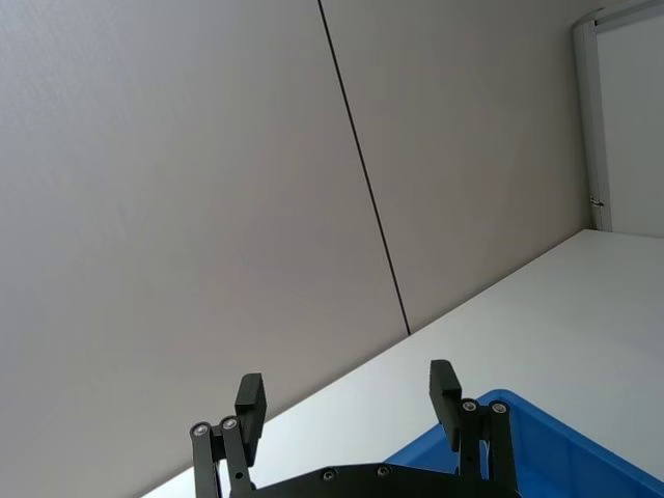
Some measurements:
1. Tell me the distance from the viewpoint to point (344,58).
499 mm
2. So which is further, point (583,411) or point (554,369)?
point (554,369)
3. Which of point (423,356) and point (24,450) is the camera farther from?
point (423,356)
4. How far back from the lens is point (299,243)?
501 mm
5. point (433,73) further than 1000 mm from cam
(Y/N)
N
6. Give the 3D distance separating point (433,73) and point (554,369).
406 mm
